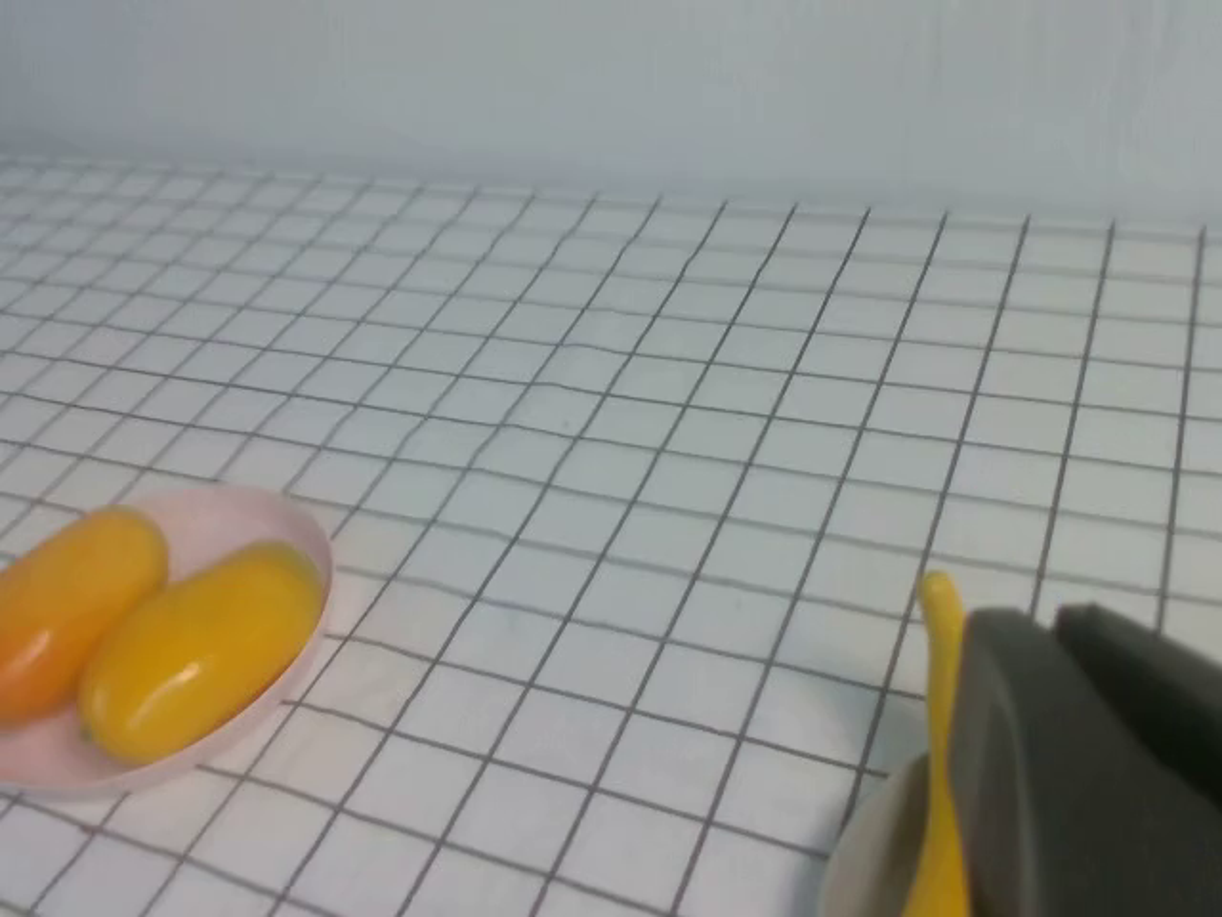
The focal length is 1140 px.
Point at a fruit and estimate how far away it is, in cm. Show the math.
Location: (210, 640)
Edge pixels: (86, 728), (318, 573)
Size in the image = sqrt((318 - 86)**2 + (728 - 573)**2) = 279 px
Actual size ~ 11.4 cm
Distance = focal length * actual size / size in the image = 1140 * 11.4 / 279 = 46.6 cm
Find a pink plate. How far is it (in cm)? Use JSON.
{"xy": [48, 759], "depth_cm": 47.7}
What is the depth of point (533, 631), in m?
0.499
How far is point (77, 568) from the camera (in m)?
0.518
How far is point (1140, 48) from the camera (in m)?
0.610
